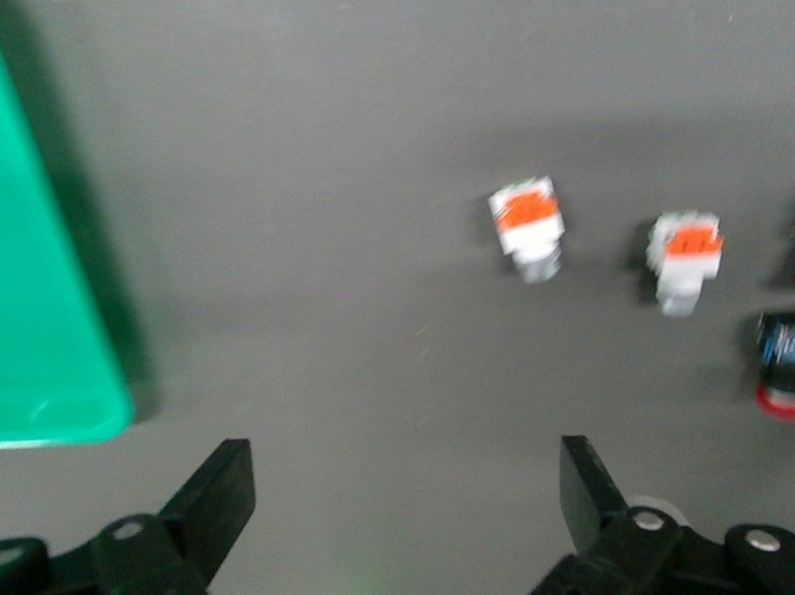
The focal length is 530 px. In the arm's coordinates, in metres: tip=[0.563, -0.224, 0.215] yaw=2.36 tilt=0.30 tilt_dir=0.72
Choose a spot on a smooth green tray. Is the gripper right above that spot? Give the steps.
Smooth green tray: pixel (64, 395)
Where the gripper would land: (433, 241)
Error right in the image: about -0.303 m
Error up in the image: about -0.130 m
Image right, in the arm's axes = (cos(yaw), sin(yaw)) = (cos(2.36), sin(2.36)) = (-0.710, 0.704)
Image up, in the arm's axes = (-sin(yaw), cos(yaw)) = (-0.704, -0.710)
Move = error right * image right + error up * image up = -0.303 * (-0.710, 0.704) + (-0.130) * (-0.704, -0.710) = (0.307, -0.121) m
Target = tip + move = (0.563, -0.224) + (0.307, -0.121) = (0.870, -0.345) m
Length of the move = sqrt(0.307^2 + (-0.121)^2) = 0.330 m
Lined up (within 0.02 m)? 0.330 >= 0.02, so no
